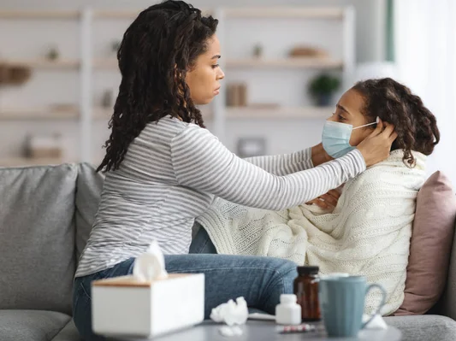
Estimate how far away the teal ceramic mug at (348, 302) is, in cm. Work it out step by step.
Edges: (319, 300), (385, 300)
Real span ~ 11.5 cm
Span in pixels = 385 - 319 = 66 px
Focal length ~ 1240 px
Depth = focal length * real span / span in pixels = 1240 * 11.5 / 66 = 216.1 cm
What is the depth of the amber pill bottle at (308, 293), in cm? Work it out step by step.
Edges: (305, 265), (307, 321)
Real span ~ 10.6 cm
Span in pixels = sqrt((307 - 305)**2 + (321 - 265)**2) = 56 px
Depth = focal length * real span / span in pixels = 1240 * 10.6 / 56 = 234.7 cm
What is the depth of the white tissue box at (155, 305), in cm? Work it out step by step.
Edges: (91, 307), (204, 303)
Real span ~ 19.3 cm
Span in pixels = sqrt((204 - 91)**2 + (307 - 303)**2) = 113 px
Depth = focal length * real span / span in pixels = 1240 * 19.3 / 113 = 211.8 cm
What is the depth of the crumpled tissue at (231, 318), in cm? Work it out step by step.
Edges: (229, 299), (229, 336)
Real span ~ 6.8 cm
Span in pixels = 336 - 299 = 37 px
Depth = focal length * real span / span in pixels = 1240 * 6.8 / 37 = 227.9 cm
